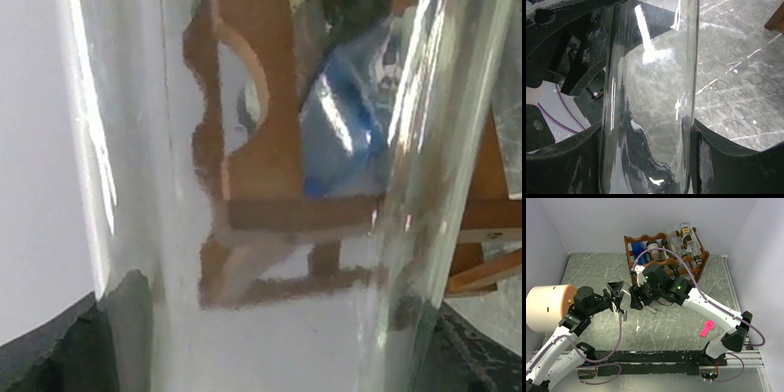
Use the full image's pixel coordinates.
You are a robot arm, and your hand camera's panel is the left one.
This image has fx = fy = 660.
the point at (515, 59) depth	50.6 cm
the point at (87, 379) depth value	10.3 cm
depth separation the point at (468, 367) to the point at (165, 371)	2.3 cm
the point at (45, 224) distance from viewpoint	61.8 cm
